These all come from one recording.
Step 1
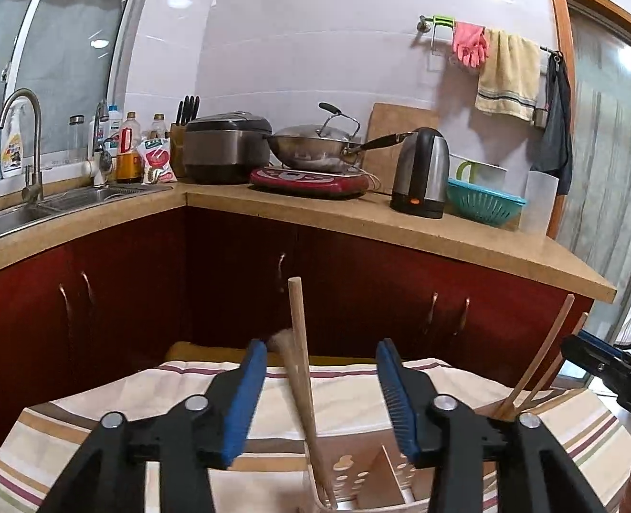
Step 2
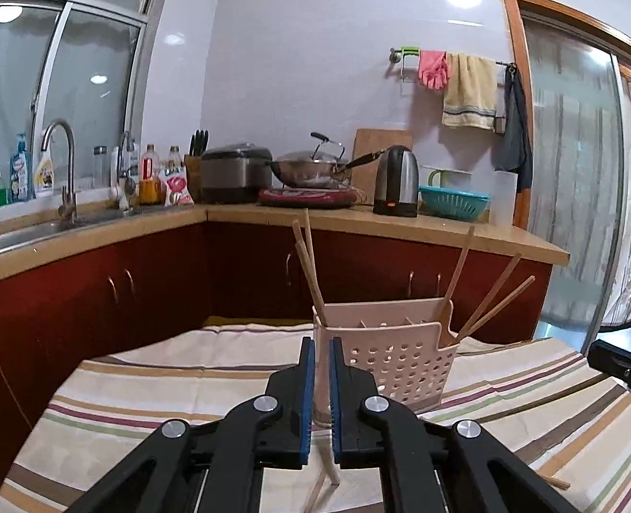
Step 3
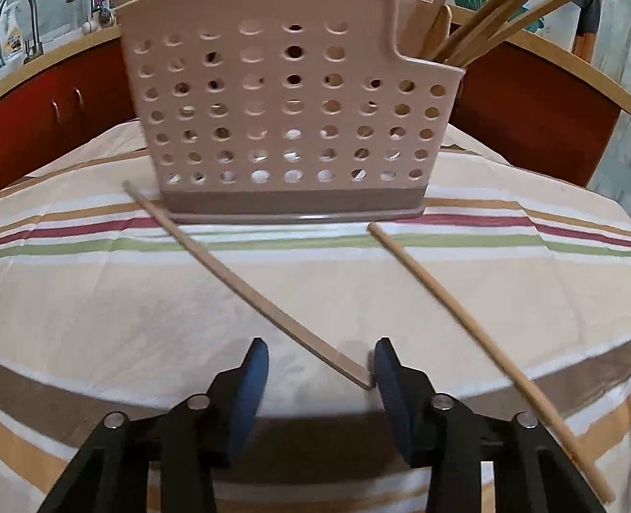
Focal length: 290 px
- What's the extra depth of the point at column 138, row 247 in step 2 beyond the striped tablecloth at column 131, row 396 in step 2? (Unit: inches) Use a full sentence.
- With the striped tablecloth at column 131, row 396 in step 2 set to zero depth, the point at column 138, row 247 in step 2 sits at 14.5 in.
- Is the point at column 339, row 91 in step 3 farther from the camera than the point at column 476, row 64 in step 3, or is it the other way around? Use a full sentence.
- Looking at the point at column 339, row 91 in step 3 and the point at column 476, row 64 in step 3, the one further back is the point at column 476, row 64 in step 3.
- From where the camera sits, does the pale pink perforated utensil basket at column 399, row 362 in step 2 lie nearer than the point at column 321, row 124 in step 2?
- Yes.
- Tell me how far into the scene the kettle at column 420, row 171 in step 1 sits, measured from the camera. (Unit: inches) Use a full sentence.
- The camera sees the kettle at column 420, row 171 in step 1 at a depth of 26.0 in.
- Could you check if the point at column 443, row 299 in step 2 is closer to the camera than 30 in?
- Yes.
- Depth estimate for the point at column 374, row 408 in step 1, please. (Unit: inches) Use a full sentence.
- Relative to the camera, the point at column 374, row 408 in step 1 sits at a depth of 14.8 in.
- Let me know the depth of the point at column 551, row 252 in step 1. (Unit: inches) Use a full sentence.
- From where the picture was taken, the point at column 551, row 252 in step 1 is about 23.2 in away.
